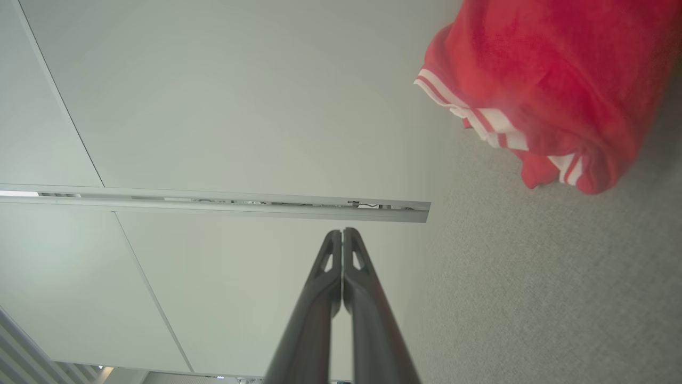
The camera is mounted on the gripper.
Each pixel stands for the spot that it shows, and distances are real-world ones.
Point (493, 119) lies at a distance from point (615, 279) of about 10.4 cm.
Point (404, 79) lies at roughly 50.0 cm from the camera.
The camera sees point (576, 78) at a depth of 11.8 cm.
In this image, the depth of point (347, 34) is roughly 46.4 cm.
Between point (615, 279) and point (227, 13), the one that comes first in depth is point (615, 279).
Between point (276, 157) and point (493, 119), the one closer to the camera is point (493, 119).
Straight-line distance, point (227, 13) to point (576, 78): 53.3 cm.
